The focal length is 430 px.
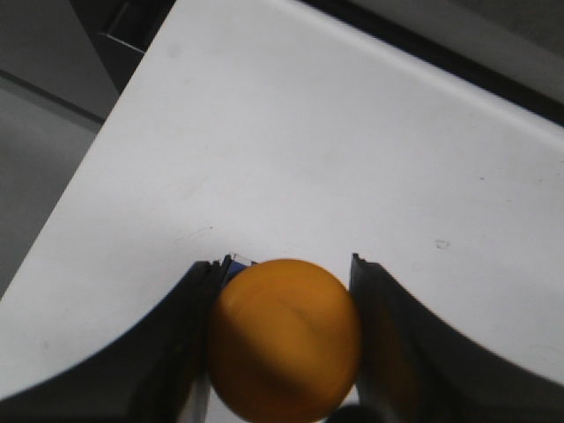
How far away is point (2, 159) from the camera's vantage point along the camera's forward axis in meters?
0.990

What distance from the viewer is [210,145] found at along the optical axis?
0.281 meters

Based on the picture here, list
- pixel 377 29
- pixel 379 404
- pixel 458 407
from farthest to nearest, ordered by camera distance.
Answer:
pixel 377 29, pixel 379 404, pixel 458 407

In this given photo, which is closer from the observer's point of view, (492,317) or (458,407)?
(458,407)

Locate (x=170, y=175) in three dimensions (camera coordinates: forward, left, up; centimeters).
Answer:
(27.3, 7.1, 1.0)

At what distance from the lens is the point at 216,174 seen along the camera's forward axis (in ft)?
0.911

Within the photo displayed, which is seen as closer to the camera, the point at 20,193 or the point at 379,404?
the point at 379,404

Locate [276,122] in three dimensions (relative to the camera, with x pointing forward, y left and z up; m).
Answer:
(0.291, 0.004, 0.047)

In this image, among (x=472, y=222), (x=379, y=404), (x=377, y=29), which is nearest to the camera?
(x=379, y=404)

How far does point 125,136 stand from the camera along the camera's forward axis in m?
0.275

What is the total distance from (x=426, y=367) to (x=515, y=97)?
0.976ft

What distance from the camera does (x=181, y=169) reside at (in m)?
0.275

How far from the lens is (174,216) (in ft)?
0.880

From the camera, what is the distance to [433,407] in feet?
0.230

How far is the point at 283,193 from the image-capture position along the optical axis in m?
0.281

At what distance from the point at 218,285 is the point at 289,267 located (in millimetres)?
21

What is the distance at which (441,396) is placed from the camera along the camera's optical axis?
0.068 metres

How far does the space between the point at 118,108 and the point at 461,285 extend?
24.8 cm

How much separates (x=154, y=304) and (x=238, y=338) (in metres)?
0.172

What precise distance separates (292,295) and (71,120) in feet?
3.499

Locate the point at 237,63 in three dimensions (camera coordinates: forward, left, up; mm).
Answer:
(296, 31, 88)
